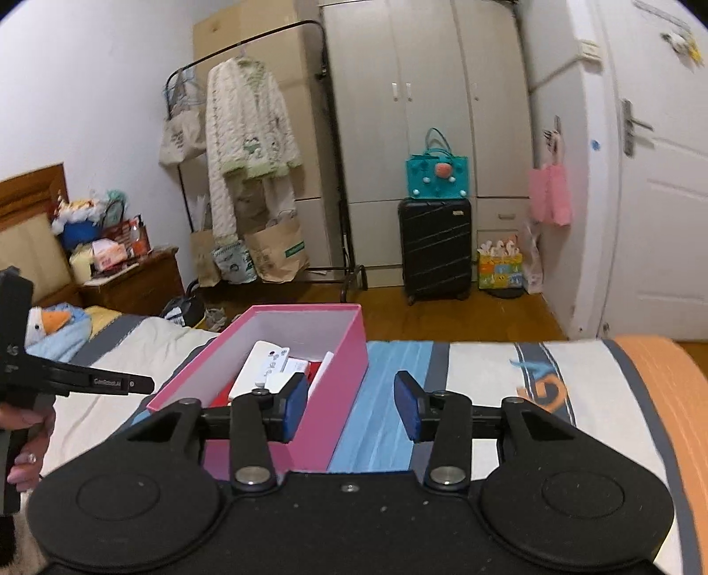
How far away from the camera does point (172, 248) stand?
1.32m

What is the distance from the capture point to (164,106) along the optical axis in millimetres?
1473

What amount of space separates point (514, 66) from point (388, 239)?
4.167 feet

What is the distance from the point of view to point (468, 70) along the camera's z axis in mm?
1321

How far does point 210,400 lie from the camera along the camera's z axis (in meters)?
0.47

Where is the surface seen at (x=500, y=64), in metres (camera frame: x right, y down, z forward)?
(0.815, -1.299, 1.266)

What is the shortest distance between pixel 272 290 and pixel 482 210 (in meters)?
1.36

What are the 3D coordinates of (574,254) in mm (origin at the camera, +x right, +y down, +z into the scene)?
(974, -229, 1164)

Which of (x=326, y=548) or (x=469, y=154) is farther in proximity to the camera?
(x=469, y=154)

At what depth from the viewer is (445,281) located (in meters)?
1.67

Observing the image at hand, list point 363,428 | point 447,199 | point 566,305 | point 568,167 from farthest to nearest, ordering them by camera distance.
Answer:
point 447,199 → point 566,305 → point 568,167 → point 363,428

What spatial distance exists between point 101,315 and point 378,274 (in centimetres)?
146.4

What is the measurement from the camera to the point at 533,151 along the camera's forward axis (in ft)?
4.82

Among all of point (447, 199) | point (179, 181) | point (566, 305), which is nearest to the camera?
point (566, 305)

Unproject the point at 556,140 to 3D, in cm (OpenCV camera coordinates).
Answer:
(92.7, -74.2, 111.6)

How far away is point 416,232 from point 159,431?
5.270 feet

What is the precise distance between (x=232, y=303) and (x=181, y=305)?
72.6 centimetres

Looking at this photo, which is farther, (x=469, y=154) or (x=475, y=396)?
(x=469, y=154)

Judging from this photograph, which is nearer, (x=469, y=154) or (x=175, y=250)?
(x=175, y=250)

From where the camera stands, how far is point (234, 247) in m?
1.74

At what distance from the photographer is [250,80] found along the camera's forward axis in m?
1.31

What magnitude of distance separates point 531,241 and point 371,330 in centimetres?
100.9

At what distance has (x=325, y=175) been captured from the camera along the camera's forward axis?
1.85 metres
